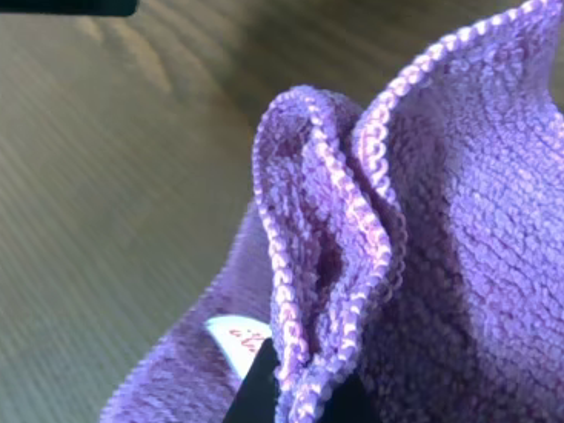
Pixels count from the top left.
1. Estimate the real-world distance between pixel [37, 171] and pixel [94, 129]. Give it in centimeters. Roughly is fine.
approx. 3 centimeters
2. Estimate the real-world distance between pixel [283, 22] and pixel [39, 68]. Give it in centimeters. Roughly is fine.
approx. 13 centimeters
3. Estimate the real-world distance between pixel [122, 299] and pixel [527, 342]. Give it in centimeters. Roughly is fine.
approx. 14 centimeters
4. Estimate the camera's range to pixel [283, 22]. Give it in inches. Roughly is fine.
approx. 9 inches
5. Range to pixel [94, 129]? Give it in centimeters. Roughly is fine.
approx. 23 centimeters
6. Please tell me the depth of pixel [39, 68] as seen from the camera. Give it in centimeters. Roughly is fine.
approx. 26 centimeters
